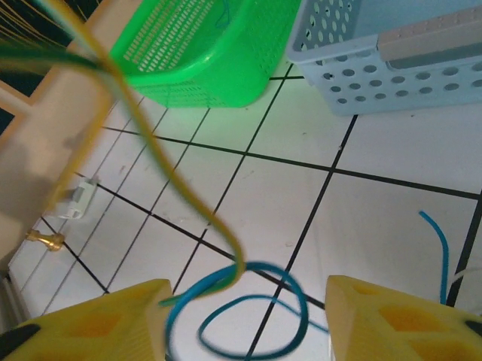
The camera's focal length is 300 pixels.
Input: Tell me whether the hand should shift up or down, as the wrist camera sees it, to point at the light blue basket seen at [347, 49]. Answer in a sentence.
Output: In the wrist camera image, pointing straight at the light blue basket requires the gripper to move up.
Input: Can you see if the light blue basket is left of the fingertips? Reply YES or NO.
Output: NO.
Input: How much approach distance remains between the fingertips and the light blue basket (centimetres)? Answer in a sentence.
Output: Depth-wise, along the approach, the light blue basket lies in front of the fingers by 12.8 centimeters.
